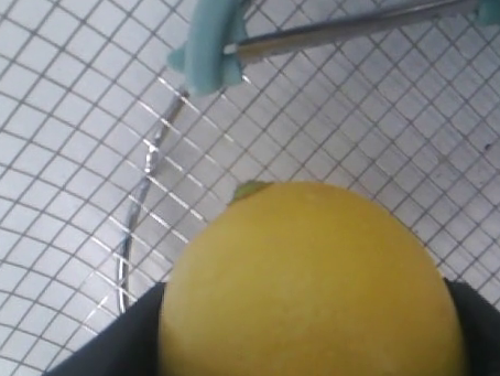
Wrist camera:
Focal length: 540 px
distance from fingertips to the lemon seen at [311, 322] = 4.0 cm
